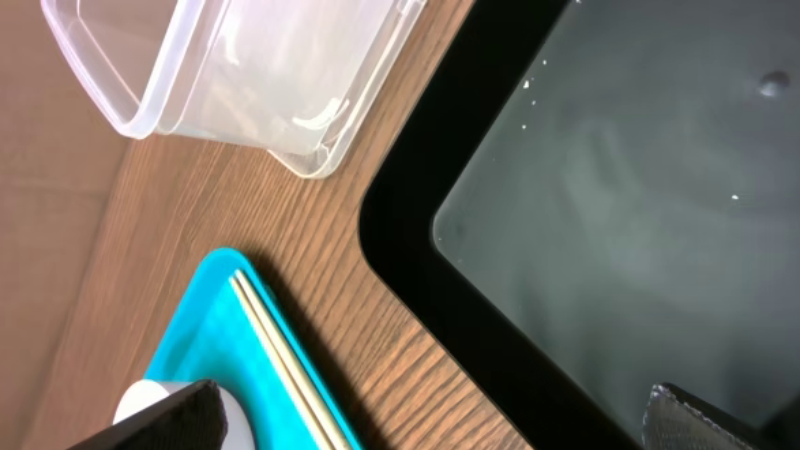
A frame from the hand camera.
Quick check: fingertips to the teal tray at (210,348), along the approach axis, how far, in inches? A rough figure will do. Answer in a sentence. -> Projected onto the approach axis, the distance from the fingertips to the teal tray at (210,348) comes to 8in.
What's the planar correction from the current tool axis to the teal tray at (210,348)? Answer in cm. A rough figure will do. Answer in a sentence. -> In the gripper frame, pointing the fingers straight at the teal tray at (210,348) calls for a shift of 17cm to the left and 14cm down.
